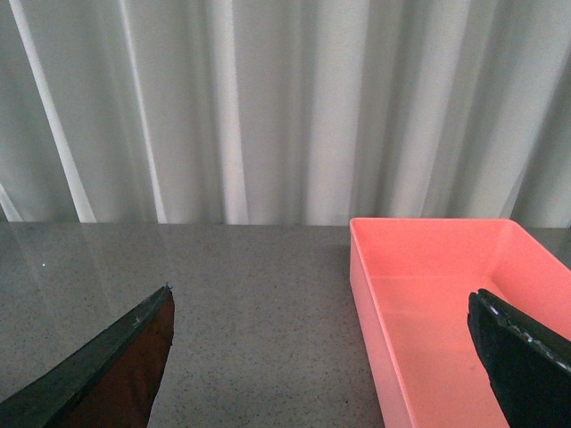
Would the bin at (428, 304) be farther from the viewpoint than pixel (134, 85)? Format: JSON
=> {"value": false}
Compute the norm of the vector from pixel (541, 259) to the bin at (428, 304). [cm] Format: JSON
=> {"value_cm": 15.4}
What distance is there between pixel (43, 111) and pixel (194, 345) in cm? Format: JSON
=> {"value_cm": 49.6}
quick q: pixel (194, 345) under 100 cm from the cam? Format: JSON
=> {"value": true}
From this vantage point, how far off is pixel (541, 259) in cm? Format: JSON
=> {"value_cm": 46.1}
